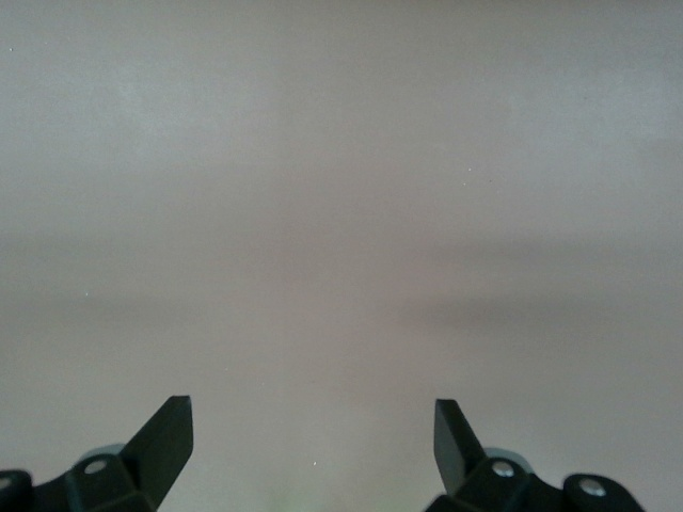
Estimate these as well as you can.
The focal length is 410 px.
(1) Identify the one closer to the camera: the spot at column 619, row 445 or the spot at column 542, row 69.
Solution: It looks like the spot at column 542, row 69 is nearer.
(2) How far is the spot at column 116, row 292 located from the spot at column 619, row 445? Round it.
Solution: Looks like 30 inches.
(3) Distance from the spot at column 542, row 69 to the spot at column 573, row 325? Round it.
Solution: My estimate is 14 inches.
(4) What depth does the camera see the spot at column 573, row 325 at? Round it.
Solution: Looks like 23 inches.
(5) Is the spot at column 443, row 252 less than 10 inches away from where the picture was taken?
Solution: no
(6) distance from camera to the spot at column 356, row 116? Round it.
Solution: Roughly 20 inches.
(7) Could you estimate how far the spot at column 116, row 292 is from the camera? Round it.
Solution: Estimated at 23 inches.
